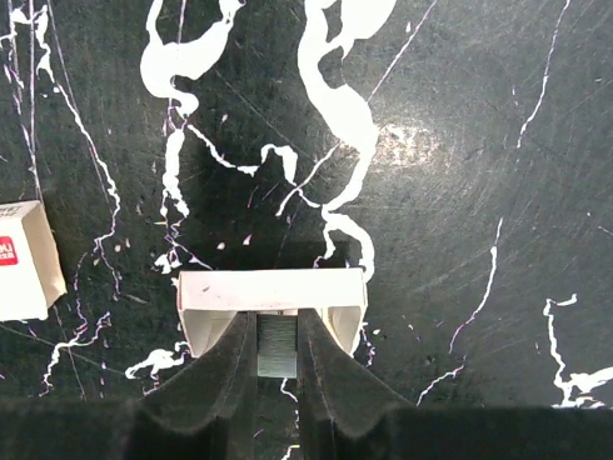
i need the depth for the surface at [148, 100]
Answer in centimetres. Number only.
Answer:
12.9
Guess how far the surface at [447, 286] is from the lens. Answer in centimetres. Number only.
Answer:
16.4
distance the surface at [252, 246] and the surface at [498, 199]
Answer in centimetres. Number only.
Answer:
7.6
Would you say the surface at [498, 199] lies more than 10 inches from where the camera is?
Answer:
No
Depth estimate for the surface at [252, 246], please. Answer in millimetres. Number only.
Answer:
152
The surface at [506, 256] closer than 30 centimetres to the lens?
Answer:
Yes
